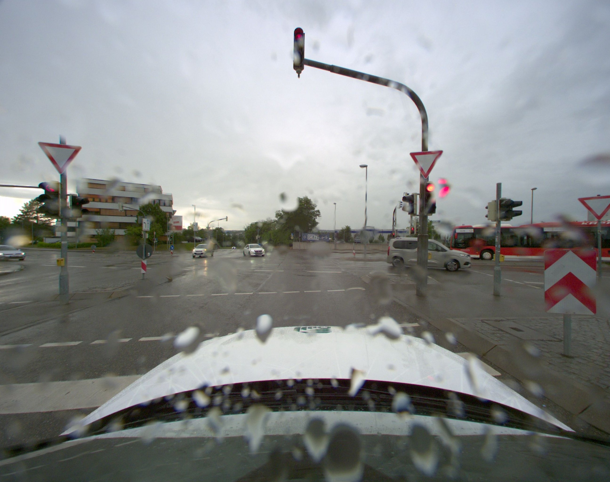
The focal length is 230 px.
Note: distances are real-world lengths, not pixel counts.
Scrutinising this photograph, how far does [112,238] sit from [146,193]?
14.0m

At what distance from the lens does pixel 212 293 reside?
6821mm

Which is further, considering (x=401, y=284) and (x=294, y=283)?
(x=294, y=283)

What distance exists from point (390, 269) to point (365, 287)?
5.42 meters

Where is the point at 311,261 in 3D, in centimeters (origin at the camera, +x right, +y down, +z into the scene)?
(19, 165, 1755)

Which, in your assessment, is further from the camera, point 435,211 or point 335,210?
point 335,210

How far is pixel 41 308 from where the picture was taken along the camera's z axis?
5.50m

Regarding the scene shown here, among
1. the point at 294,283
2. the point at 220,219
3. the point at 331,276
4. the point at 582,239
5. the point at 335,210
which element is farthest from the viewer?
the point at 220,219

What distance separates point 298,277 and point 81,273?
1238 centimetres

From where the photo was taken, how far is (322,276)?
9687 mm

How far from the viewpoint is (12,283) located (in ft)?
32.0

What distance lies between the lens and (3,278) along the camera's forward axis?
36.6 feet

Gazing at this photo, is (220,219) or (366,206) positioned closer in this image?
(366,206)

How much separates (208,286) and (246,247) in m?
19.3

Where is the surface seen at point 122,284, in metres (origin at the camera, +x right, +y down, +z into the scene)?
(-6.85, 1.61, 8.35)

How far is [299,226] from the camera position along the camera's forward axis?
48.0m

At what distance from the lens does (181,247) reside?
56.4 m

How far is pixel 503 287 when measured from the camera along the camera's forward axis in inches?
116

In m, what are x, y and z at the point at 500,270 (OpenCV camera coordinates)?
(2.50, 0.40, 2.99)

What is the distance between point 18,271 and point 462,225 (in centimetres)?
3095

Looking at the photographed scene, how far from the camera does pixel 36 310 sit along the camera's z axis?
210 inches

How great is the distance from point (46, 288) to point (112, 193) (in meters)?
62.9

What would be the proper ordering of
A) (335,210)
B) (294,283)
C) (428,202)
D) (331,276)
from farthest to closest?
(335,210), (331,276), (294,283), (428,202)
